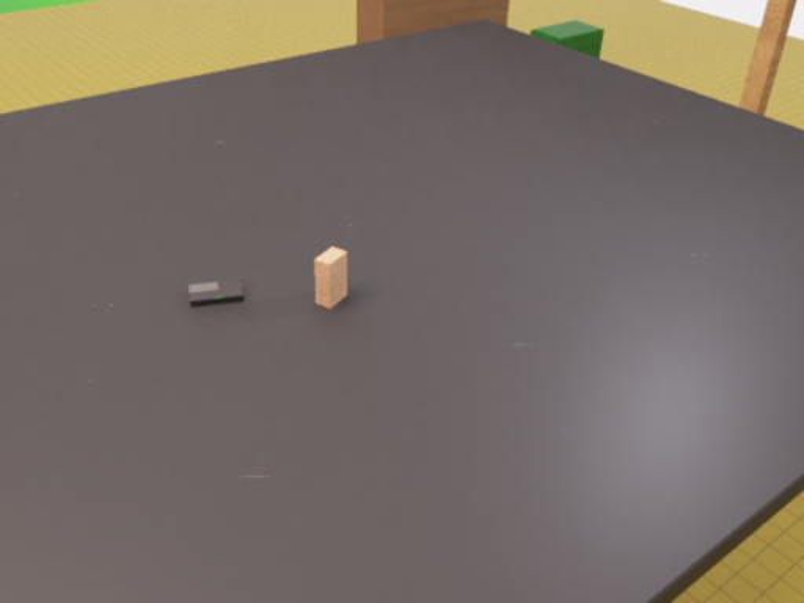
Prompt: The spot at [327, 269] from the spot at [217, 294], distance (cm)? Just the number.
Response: 12.5

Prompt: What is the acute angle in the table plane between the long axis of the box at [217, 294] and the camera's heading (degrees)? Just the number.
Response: 73

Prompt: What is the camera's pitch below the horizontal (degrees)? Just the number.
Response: 34

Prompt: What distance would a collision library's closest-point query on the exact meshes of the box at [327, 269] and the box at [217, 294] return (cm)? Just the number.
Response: 7.7

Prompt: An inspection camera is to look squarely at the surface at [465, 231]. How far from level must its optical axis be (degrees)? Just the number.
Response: 90

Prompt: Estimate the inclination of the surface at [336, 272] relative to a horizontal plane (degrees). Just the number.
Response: 90

